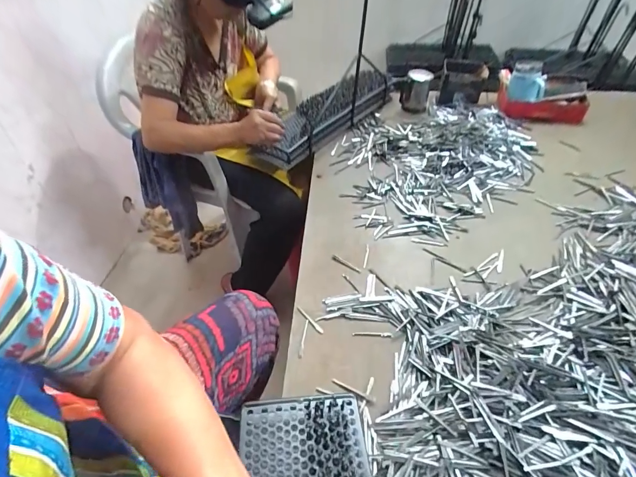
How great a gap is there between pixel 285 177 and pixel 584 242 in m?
0.71

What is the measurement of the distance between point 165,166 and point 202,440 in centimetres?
75.4

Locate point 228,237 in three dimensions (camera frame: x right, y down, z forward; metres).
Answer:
(-0.377, -0.003, 1.491)

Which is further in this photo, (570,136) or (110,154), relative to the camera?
(110,154)

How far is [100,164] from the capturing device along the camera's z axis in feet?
4.09

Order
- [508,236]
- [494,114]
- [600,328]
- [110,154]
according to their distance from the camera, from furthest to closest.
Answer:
[110,154] → [494,114] → [508,236] → [600,328]

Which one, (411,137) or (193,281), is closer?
(411,137)

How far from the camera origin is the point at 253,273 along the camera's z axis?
111.4cm

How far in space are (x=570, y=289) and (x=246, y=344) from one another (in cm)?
58.7

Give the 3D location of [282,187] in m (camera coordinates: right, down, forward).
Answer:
(-0.094, -0.135, 0.943)

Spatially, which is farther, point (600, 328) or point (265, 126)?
point (265, 126)

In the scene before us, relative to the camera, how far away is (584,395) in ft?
1.64

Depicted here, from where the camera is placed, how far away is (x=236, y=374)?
532mm

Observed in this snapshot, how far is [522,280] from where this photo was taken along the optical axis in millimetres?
677

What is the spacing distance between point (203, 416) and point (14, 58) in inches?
41.63

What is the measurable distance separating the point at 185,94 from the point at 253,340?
628 mm

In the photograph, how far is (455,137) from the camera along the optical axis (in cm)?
100.5

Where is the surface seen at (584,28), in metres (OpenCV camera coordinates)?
(1.362, -1.074, 1.810)

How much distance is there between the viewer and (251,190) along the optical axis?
0.96 meters

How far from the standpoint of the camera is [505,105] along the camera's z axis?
112.4 cm

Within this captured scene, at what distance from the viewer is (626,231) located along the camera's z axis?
0.77 meters

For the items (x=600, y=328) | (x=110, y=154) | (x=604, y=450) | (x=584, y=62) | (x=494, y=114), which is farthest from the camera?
(x=584, y=62)

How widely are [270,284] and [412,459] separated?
742 millimetres
